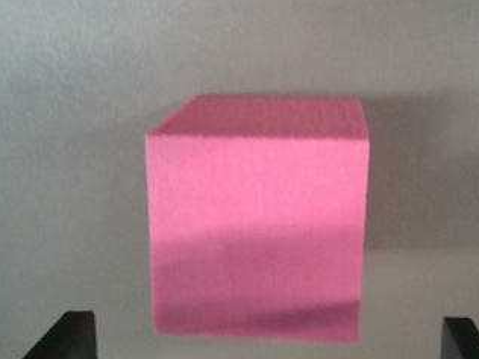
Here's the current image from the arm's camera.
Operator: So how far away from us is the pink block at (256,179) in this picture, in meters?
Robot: 0.154 meters
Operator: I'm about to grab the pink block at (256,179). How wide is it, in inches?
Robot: 2.3 inches
